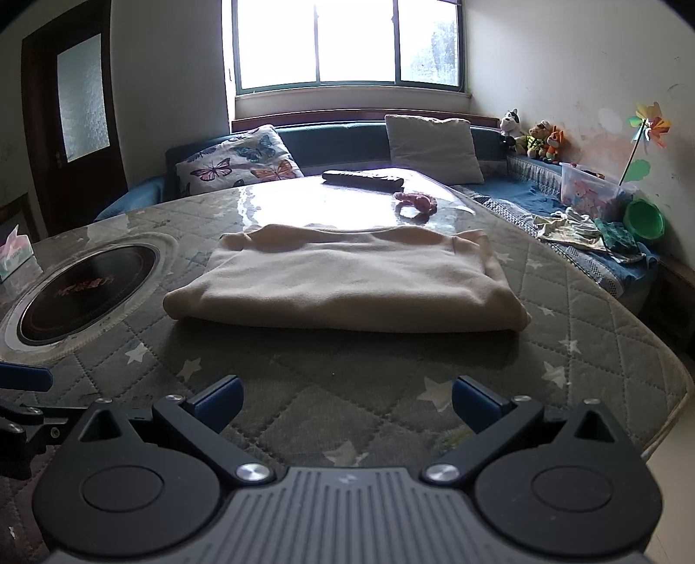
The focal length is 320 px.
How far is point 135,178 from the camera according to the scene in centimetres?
167.6

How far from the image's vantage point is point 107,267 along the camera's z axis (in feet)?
1.181

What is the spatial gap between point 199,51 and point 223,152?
0.782 meters

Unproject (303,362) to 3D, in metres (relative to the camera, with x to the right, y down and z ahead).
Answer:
(-0.028, 0.040, 0.207)

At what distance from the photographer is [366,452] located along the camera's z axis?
5.95 inches

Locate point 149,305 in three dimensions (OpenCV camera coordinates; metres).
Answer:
(-0.192, 0.005, 0.270)

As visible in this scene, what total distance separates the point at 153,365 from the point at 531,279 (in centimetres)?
34.1

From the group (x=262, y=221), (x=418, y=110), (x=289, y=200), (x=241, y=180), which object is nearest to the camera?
(x=262, y=221)

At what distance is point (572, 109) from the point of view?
1392 mm

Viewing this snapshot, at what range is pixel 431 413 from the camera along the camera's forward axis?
0.552 feet

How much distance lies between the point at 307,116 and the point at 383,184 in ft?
6.091

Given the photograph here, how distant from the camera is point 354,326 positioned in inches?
8.45

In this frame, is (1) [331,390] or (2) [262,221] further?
(2) [262,221]

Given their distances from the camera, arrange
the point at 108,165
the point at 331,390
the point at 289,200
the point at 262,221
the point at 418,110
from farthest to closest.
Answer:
the point at 418,110, the point at 108,165, the point at 289,200, the point at 262,221, the point at 331,390

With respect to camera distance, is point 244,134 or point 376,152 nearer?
point 244,134

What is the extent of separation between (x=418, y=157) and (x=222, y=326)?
1.872m

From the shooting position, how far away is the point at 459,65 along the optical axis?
230.1 cm

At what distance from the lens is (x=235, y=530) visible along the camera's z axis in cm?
4.1

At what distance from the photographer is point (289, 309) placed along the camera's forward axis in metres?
0.219

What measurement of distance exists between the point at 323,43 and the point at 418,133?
1332 millimetres

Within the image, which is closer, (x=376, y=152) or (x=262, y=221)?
(x=262, y=221)

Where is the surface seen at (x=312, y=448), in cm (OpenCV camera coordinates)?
(-1.8, 7.7, 15.4)

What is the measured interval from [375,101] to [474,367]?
2.709 m
